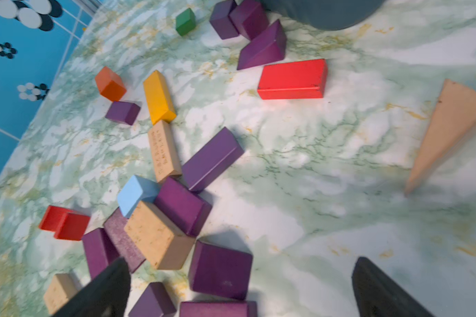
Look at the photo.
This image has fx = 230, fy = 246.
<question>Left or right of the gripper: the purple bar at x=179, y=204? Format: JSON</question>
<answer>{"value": "left"}</answer>
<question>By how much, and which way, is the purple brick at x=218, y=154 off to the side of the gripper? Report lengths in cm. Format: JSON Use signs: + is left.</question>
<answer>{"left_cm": 1.6}</answer>
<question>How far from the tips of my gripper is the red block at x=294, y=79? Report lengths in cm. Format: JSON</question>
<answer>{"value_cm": 15.7}</answer>
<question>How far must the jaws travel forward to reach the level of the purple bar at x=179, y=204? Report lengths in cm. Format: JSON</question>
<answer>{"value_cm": 10.1}</answer>
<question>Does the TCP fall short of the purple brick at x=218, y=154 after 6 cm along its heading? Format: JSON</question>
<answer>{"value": true}</answer>
